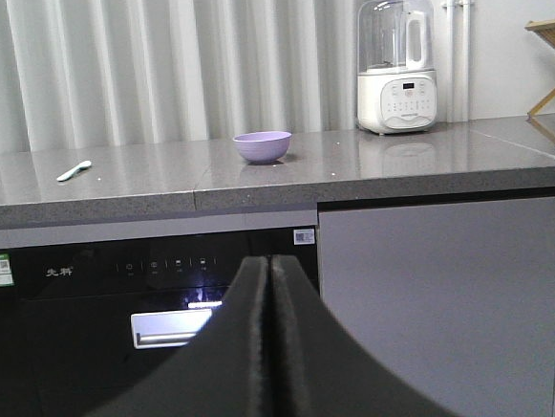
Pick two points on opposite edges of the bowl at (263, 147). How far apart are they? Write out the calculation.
Actual span ≈ 11.4 cm
Edges: (236, 147), (288, 147)
Span in pixels = 288 - 236 = 52 px
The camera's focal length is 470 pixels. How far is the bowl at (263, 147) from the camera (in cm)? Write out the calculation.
Depth = focal length × actual span / span in pixels = 470 × 11.4 / 52 = 103.0 cm
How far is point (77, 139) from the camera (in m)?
1.506
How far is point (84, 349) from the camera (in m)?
0.958
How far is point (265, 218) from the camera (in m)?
0.895
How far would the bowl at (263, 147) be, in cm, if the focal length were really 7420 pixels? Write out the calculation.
Depth = focal length × actual span / span in pixels = 7420 × 11.4 / 52 = 1626.7 cm
